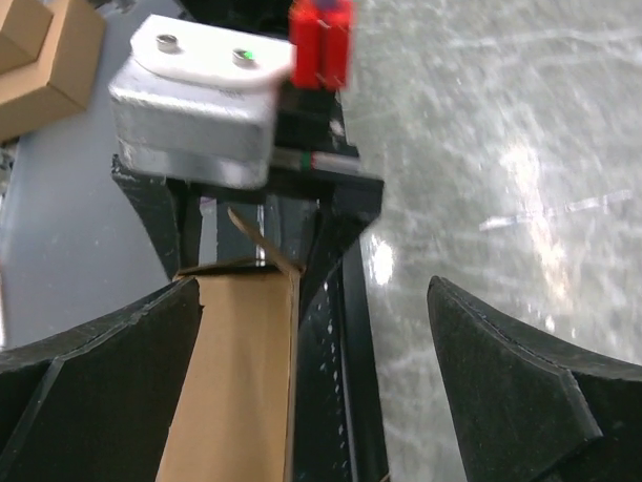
[request] distance from camera to pixel (283, 378)? In mm, please.
[reply] Roughly 191 mm from the viewpoint.
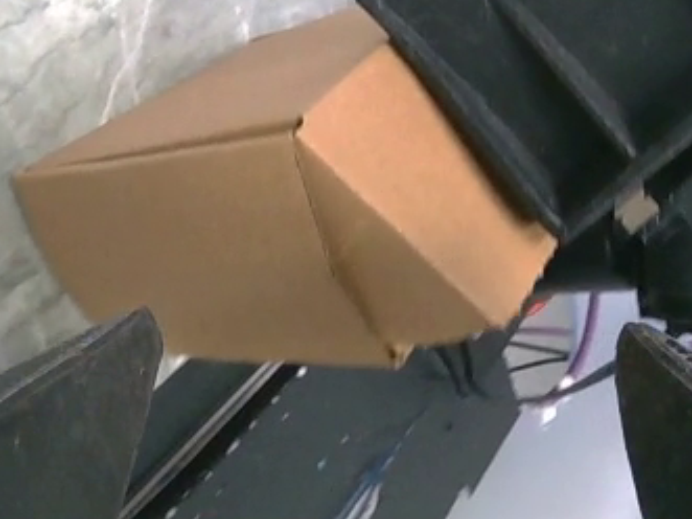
[request] distance from camera to pixel (408, 245)? In mm, please.
[reply] Roughly 159 mm from the viewpoint.
